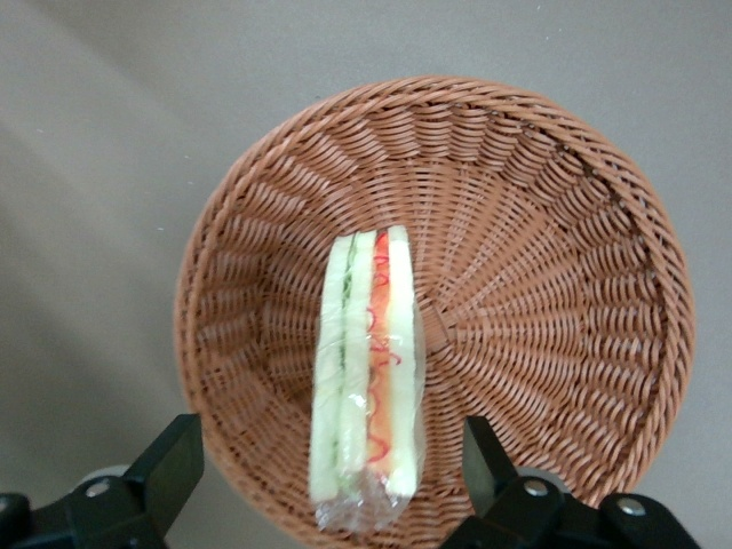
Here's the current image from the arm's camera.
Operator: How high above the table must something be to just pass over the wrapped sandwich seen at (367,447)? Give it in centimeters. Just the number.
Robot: 12.7
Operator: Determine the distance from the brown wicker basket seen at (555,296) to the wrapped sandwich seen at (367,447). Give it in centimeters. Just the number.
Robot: 16.1
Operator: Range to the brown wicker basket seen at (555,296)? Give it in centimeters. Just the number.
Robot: 28.2
